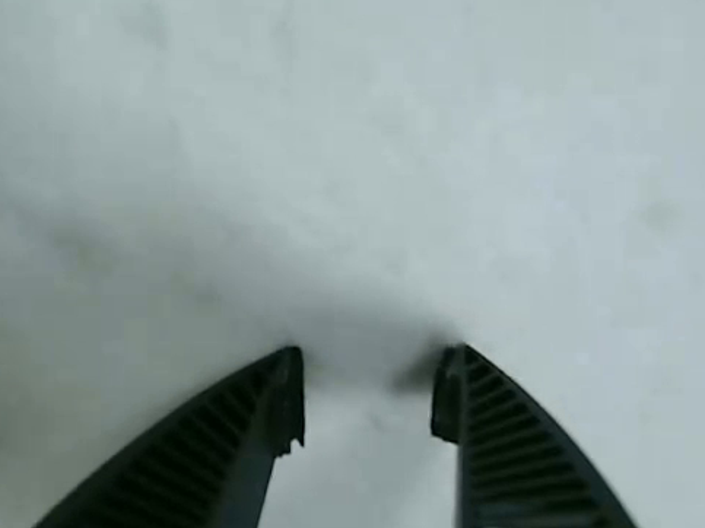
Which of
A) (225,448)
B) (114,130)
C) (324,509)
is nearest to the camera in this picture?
(225,448)

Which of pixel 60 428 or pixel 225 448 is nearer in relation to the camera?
pixel 225 448

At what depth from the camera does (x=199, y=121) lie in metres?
0.132

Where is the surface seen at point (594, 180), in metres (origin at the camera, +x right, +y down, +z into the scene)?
(0.052, -0.018, 0.145)

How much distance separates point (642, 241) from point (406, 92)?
64mm

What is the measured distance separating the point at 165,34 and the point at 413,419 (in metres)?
0.103

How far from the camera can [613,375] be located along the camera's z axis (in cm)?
16.3

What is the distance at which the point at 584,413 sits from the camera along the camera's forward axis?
6.57 inches

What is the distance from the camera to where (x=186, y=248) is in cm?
14.2

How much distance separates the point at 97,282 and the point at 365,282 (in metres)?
0.059

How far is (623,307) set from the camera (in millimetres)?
156

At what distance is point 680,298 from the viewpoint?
15.7 cm

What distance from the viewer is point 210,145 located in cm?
13.4

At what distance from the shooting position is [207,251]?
0.143 m

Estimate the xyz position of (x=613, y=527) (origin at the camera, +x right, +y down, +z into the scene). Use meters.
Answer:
(0.032, 0.033, 0.083)

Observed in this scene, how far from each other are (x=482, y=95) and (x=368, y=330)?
2.25 inches

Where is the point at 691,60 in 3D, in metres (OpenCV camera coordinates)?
(0.069, -0.042, 0.138)

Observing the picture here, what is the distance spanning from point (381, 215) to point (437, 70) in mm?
32

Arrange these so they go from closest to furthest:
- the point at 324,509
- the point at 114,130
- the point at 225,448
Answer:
the point at 225,448 < the point at 114,130 < the point at 324,509

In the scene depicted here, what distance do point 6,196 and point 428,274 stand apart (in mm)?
91

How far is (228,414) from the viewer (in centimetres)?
11.3

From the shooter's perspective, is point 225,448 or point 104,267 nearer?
point 225,448
